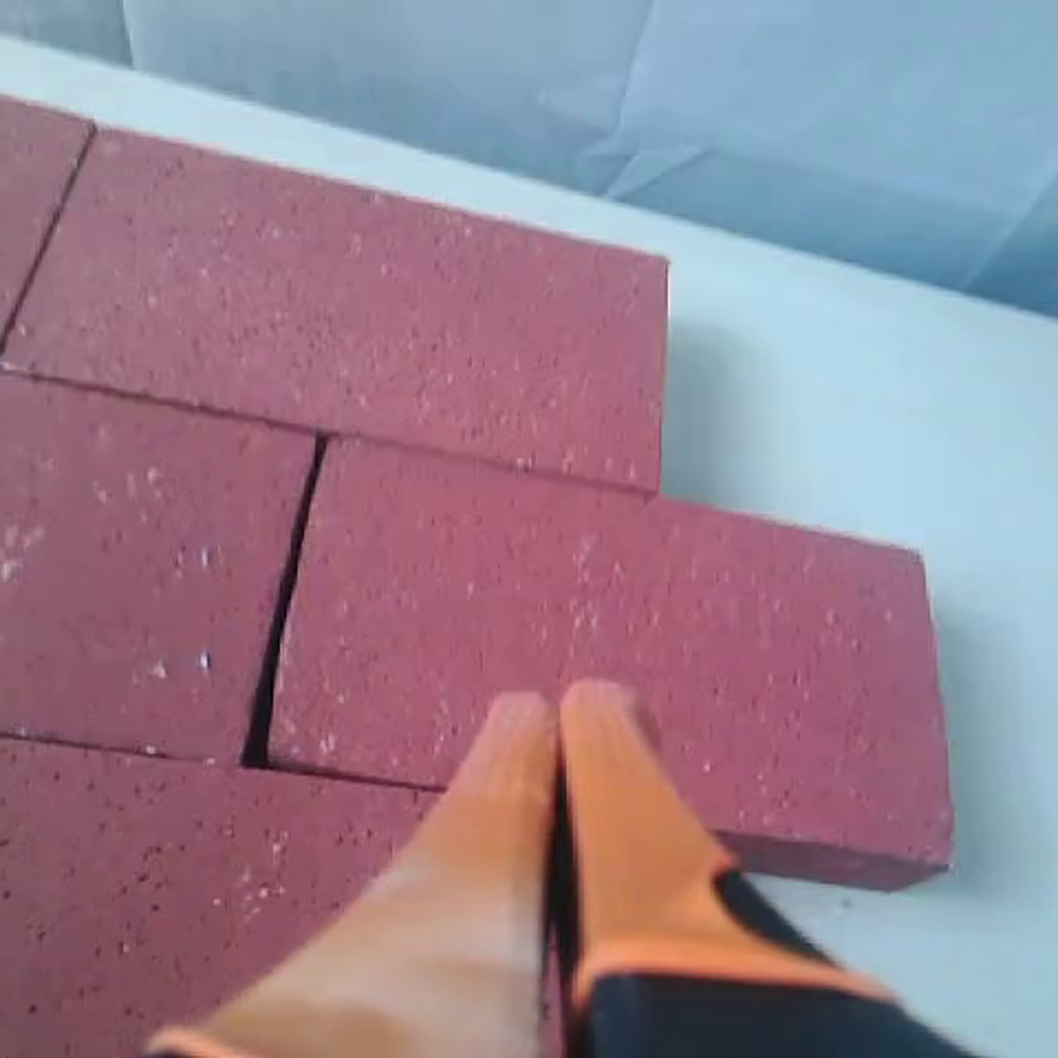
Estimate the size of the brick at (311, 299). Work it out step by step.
True span ≈ 23.4 cm
Endpoints: (49, 247), (663, 369)
Apparent span = √((663 − 49)² + (369 − 247)²) = 626 px
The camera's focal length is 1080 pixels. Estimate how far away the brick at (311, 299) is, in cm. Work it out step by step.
Distance = focal length × true span / apparent span = 1080 × 23.4 / 626 = 40.4 cm
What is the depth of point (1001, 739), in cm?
45.8
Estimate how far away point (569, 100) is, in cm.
51.4
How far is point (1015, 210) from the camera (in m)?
0.533
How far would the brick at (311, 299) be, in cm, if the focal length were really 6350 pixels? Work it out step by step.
Distance = focal length × true span / apparent span = 6350 × 23.4 / 626 = 237.4 cm
